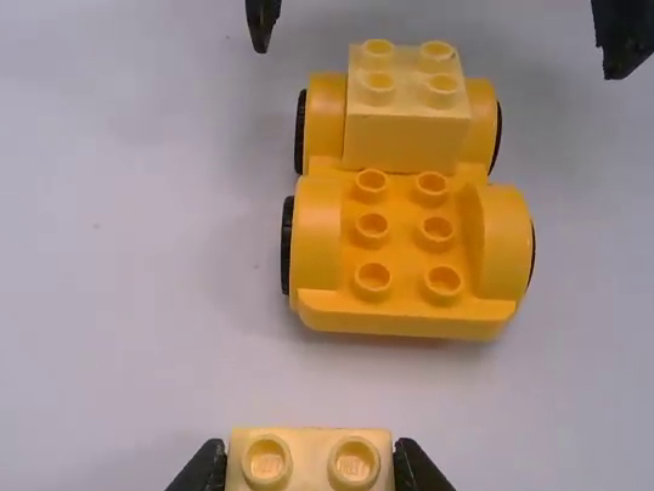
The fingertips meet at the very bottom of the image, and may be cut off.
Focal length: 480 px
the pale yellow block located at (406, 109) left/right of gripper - right
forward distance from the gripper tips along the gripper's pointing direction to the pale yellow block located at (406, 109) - 6.1 cm
